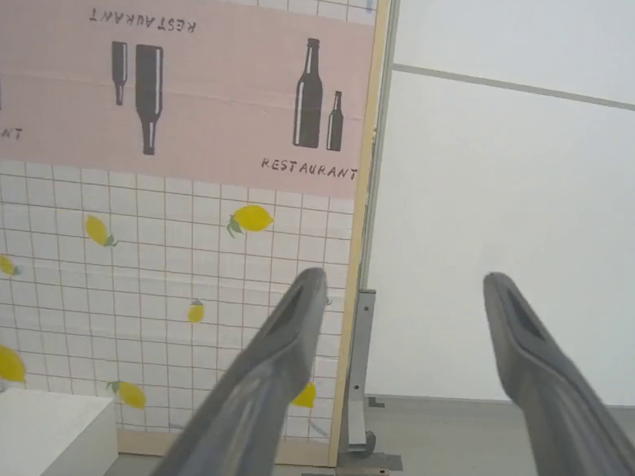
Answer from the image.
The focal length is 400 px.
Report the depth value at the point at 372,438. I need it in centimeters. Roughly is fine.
I'd say 94 centimeters.
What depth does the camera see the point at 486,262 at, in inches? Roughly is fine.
Looks like 36 inches.
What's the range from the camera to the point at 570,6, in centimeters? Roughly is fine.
Depth: 76 centimeters.
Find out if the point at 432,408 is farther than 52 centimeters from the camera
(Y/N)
Y
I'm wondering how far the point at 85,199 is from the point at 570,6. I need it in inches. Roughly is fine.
I'd say 41 inches.
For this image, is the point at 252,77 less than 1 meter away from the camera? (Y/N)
Y
